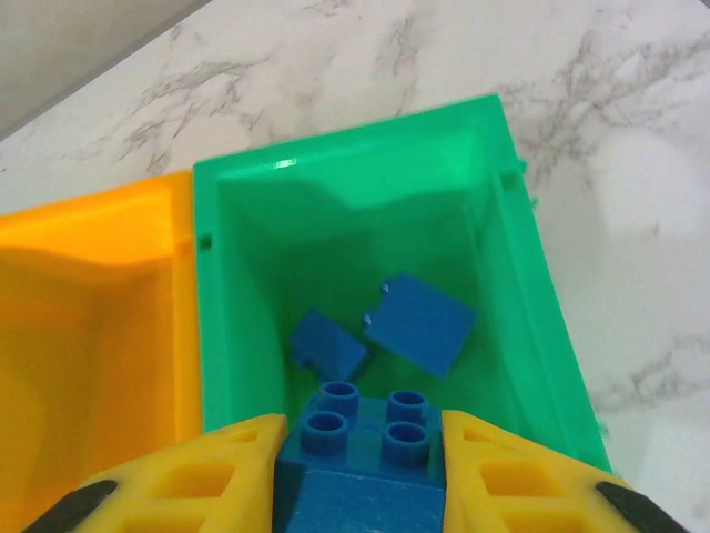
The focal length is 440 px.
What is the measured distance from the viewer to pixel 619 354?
0.20 m

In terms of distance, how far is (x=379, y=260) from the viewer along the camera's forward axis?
0.23 meters

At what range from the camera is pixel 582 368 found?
19.9 cm

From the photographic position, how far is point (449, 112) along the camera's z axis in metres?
0.16

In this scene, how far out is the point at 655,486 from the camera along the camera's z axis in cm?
18.2

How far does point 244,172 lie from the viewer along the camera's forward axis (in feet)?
0.55

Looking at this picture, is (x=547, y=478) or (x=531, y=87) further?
(x=531, y=87)

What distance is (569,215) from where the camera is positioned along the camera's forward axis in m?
0.22

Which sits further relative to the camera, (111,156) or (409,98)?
(111,156)

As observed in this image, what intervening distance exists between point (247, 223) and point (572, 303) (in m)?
0.16

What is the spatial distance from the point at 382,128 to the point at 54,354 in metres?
0.20

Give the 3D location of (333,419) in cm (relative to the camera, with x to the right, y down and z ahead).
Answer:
(-0.4, 2.9, 8.5)

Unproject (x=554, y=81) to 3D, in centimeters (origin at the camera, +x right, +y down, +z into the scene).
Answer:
(11.0, -10.4, 23.8)

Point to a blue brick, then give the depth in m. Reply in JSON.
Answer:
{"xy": [362, 428], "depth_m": 0.088}

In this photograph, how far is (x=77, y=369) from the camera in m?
0.23

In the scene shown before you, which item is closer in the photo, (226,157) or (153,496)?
(153,496)

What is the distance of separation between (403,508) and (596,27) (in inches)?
10.83

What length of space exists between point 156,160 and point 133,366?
0.13 m
